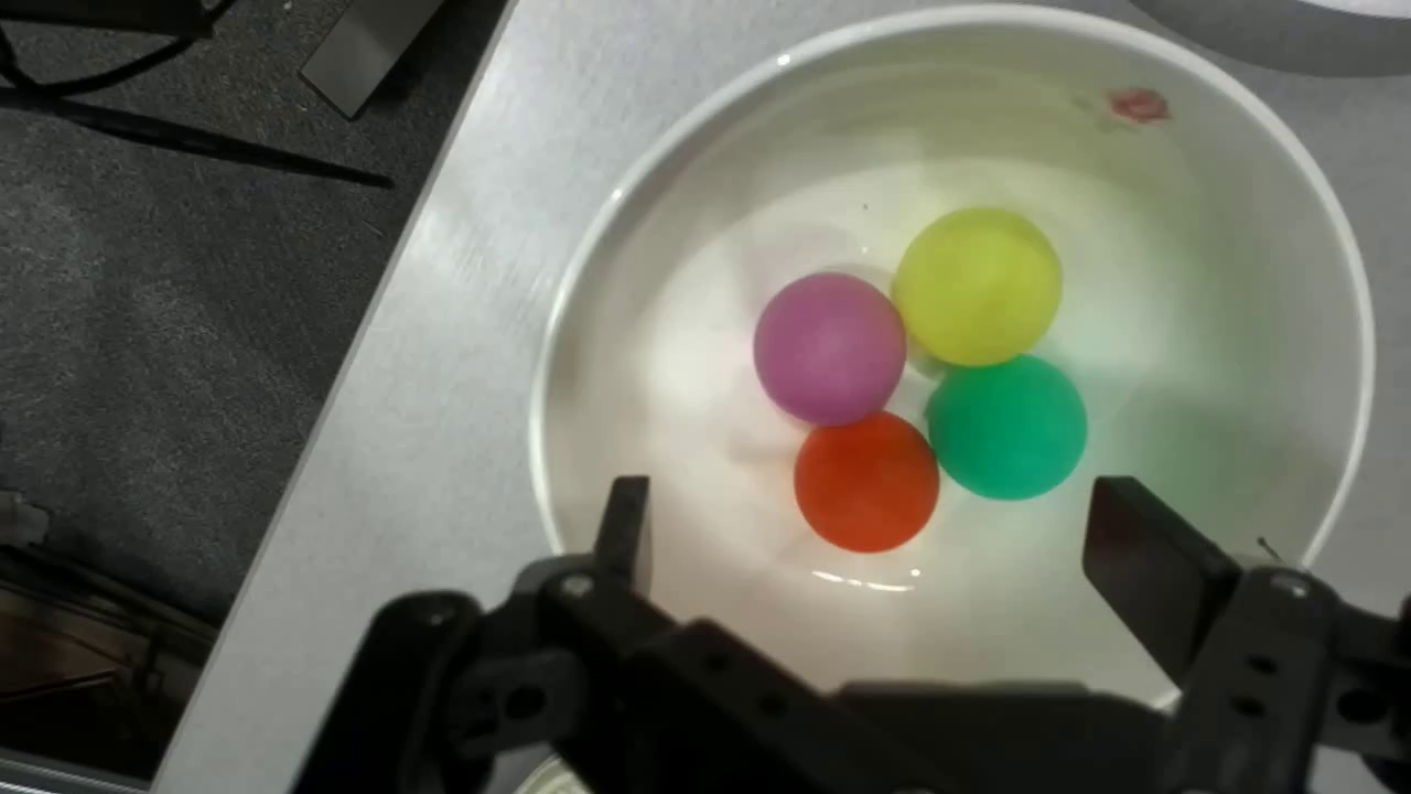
If only the left half of the picture were kept, would the yellow ball seen at (977, 285) be cropped out?
[A] yes [B] no
Answer: [A] yes
To centre the green ball seen at (1006, 417) in the photo, should the green ball seen at (1006, 417) be slid left or right, as seen from the camera?
[A] left [B] right
Answer: [A] left
If the robot kept only the left half of the image, would the yellow ball seen at (977, 285) still be visible?
[A] yes [B] no
Answer: [B] no
